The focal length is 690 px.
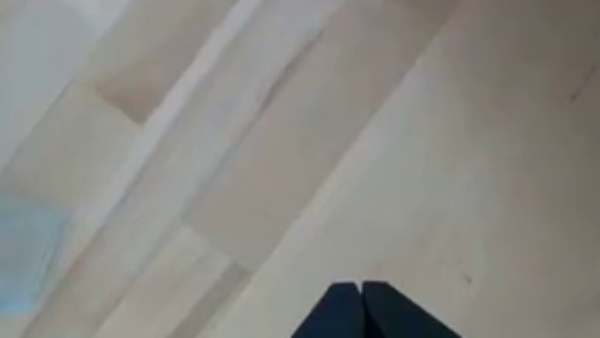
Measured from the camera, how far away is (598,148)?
1.118 feet

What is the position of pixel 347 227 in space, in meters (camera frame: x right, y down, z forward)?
(0.024, 0.030, 0.345)

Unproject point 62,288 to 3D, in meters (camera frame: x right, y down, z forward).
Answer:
(-0.124, 0.062, 0.351)

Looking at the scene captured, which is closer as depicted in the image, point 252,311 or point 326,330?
point 326,330

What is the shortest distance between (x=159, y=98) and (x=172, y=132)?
0.76 inches

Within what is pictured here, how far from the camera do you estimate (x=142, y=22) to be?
36.5cm

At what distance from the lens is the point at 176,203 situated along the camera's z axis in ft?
1.155

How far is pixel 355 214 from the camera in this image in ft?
1.133

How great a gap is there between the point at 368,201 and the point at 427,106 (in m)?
0.057

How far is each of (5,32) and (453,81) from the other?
9.45 inches

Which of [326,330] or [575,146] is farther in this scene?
[575,146]

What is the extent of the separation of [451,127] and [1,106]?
0.238 metres

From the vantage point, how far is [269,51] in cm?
35.8

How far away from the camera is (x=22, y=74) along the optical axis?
36.6 centimetres

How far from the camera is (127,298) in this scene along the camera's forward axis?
1.141 feet

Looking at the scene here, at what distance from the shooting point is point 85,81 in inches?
14.30

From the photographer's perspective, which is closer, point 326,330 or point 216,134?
point 326,330

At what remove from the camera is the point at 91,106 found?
0.361 meters

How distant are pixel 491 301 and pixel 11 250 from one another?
23.1 cm

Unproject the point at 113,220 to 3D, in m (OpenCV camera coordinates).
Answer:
(-0.097, 0.027, 0.353)

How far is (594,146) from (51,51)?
0.937 ft
